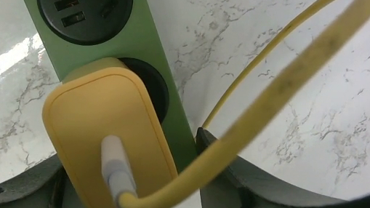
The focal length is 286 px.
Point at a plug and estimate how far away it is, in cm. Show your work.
Pixel: (104, 138)
Opposite edges: (62, 162), (158, 118)
Size in the image = sqrt((158 - 62)**2 + (162 - 118)**2) = 106 px
Real size ~ 3.3 cm
Distance = focal length * real size / size in the image = 286 * 3.3 / 106 = 8.9 cm
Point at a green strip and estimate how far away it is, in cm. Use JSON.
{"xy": [152, 58], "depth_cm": 12.1}
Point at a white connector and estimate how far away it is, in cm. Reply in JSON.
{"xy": [116, 171], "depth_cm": 7.4}
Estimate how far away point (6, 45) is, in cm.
13.8
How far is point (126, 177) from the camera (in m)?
0.07
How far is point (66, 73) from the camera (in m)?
0.12
